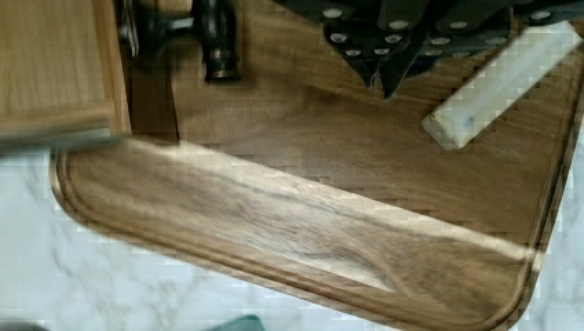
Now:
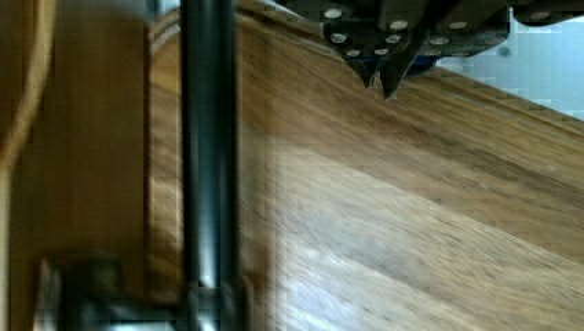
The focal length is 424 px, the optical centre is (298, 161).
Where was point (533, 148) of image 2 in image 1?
out of view
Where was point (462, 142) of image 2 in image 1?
out of view
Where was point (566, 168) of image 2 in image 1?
out of view
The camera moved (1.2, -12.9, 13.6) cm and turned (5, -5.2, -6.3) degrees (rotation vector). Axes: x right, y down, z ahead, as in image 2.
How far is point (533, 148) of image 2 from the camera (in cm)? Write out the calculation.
Match in image 1: out of view, so can't triangulate
Depth ≈ 21.2 cm
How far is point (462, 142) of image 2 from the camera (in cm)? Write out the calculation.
Match in image 1: out of view, so can't triangulate
Depth ≈ 21.6 cm
